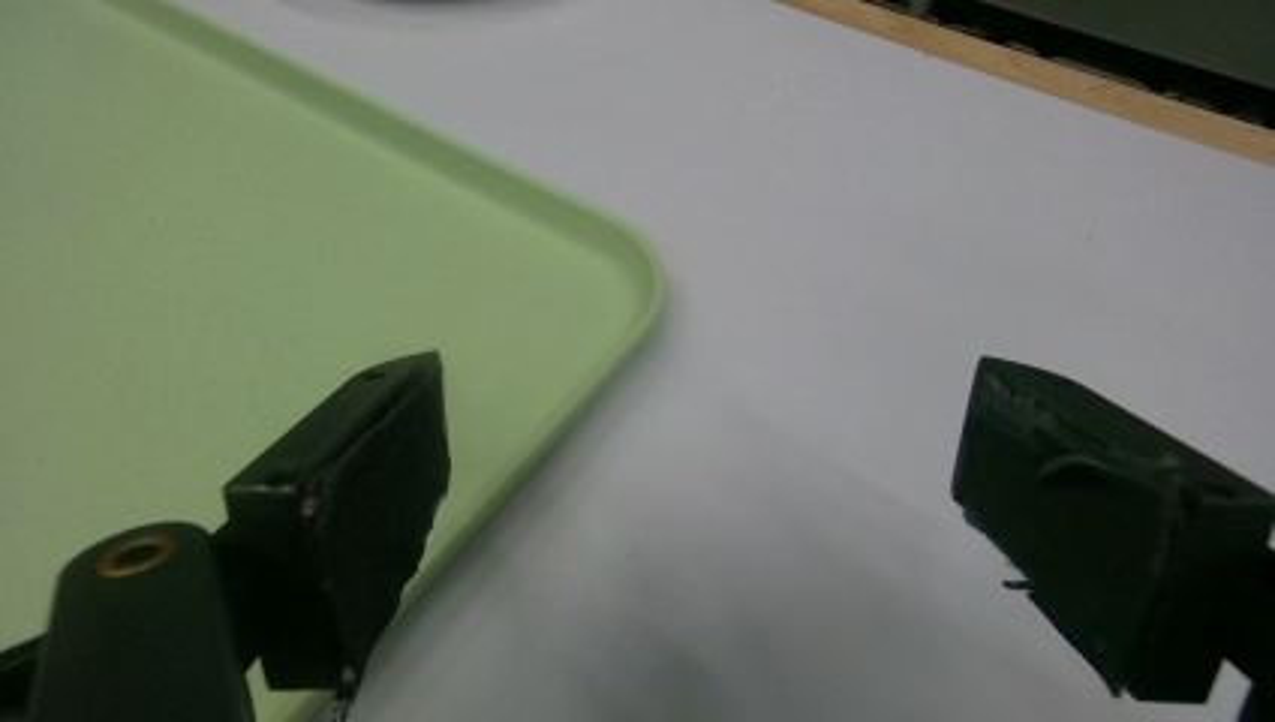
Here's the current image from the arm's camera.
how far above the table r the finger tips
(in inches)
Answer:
I'd estimate 2.2 inches.
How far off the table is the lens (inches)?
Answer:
The camera is at 5.7 inches.
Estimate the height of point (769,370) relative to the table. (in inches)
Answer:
Its height is 0.0 inches.
